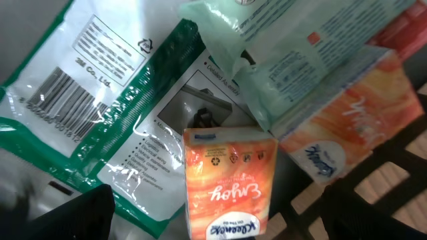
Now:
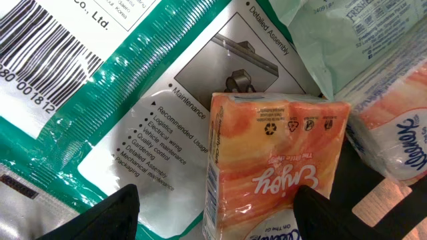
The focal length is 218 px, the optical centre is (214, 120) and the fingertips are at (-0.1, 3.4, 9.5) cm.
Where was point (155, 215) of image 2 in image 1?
[151, 206]
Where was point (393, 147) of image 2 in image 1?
[307, 163]
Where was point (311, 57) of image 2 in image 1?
[252, 101]
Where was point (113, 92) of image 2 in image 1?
[116, 126]
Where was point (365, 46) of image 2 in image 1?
[285, 95]
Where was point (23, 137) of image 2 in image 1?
[61, 157]
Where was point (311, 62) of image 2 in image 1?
[252, 105]
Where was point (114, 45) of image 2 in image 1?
[115, 96]
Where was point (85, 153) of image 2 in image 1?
[101, 166]
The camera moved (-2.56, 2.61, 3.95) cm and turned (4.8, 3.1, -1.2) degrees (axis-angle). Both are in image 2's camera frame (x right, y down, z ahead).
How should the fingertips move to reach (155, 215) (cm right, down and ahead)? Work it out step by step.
In image 1: (151, 206)
Lens distortion: small
Without the rotation = (151, 206) rotated by (-4.8, -3.1, 1.2) degrees = (133, 228)
Shift in x = 133 - 155 = -22 px
Pixels from centre = 133 - 214 = -81 px
Depth = (focal length · move right - pixels from centre · move ahead) / shift = (218 · (-2.56) - (-81) · 3.95) / (-22) = (-558.08 - (-319.95)) / (-22) = -238.13 / (-22) = 10.8 cm
Right of the camera = (x - centre x) · depth / focal length = (155 - 214) · 10.8 / 218 = -2.9 cm
Down from the camera = (y - centre y) · depth / focal length = (215 - 120) · 10.8 / 218 = 4.7 cm
From the fingertips = (right, down, depth) - fingertips = (-2.9, 4.7, 10.8) - (-0.1, 3.4, 9.5) = (-2.8, 1.3, 1.3) cm
Is that point where the fingertips would close? no
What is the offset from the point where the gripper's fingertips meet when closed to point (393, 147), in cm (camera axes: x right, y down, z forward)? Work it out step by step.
In image 1: (307, 163)
Lens distortion: small
Without the rotation = (307, 163) rotated by (-4.8, -3.1, 1.2) degrees = (294, 183)
Shift in x = 294 - 393 = -99 px
Pixels from centre = 294 - 214 = 80 px
Depth = (focal length · move right - pixels from centre · move ahead) / shift = (218 · (-2.56) - 80 · 3.95) / (-99) = (-558.08 - 316) / (-99) = -874.08 / (-99) = 8.8 cm
Right of the camera = (x - centre x) · depth / focal length = (393 - 214) · 8.8 / 218 = 7.2 cm
Down from the camera = (y - centre y) · depth / focal length = (147 - 120) · 8.8 / 218 = 1.1 cm
From the fingertips = (right, down, depth) - fingertips = (7.2, 1.1, 8.8) - (-0.1, 3.4, 9.5) = (7.3, -2.3, -0.7) cm
Is that point where the fingertips would close? no
